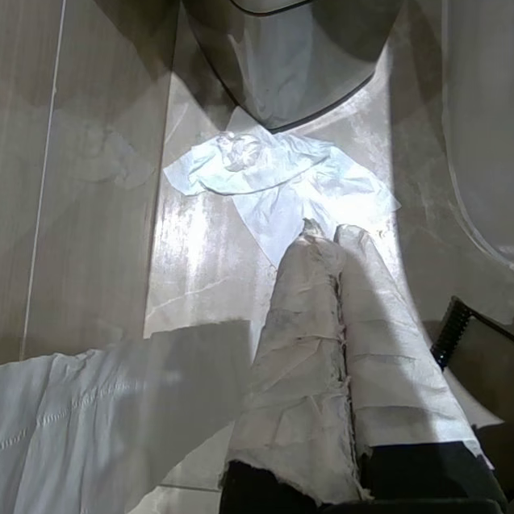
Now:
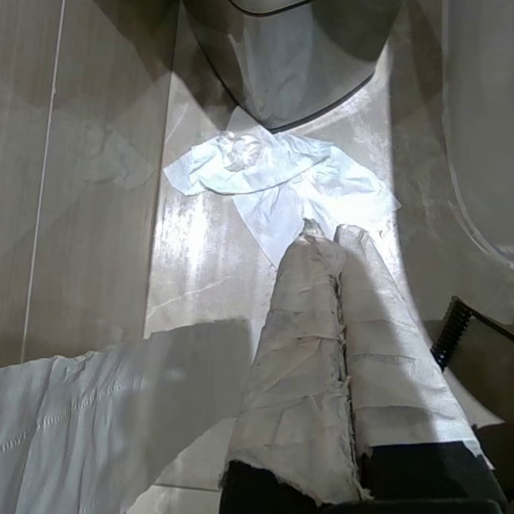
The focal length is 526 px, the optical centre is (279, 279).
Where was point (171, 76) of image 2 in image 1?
[171, 76]
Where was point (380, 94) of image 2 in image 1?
[380, 94]
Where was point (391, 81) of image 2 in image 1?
[391, 81]
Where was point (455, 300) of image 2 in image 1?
[454, 300]
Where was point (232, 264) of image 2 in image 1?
[232, 264]
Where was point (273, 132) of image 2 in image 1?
[273, 132]
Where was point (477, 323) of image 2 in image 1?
[476, 324]
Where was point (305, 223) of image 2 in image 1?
[305, 223]
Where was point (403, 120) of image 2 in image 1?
[402, 120]
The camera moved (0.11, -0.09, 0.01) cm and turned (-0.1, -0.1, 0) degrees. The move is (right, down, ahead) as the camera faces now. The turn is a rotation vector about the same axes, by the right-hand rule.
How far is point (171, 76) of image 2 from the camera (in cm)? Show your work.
In image 1: (171, 76)
Lens distortion: small
Without the rotation = (171, 76) rotated by (0.1, 0.1, 0) degrees = (172, 75)
Disparity in x = 172 − 171 = 1 px, too small to triangulate
Estimated depth ≈ 64.5 cm
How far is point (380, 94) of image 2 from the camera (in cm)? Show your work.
In image 1: (380, 94)
Lens distortion: small
Without the rotation = (380, 94) rotated by (0.1, 0.1, 0) degrees = (381, 93)
Disparity in x = 381 − 380 = 1 px, too small to triangulate
Estimated depth ≈ 64.9 cm
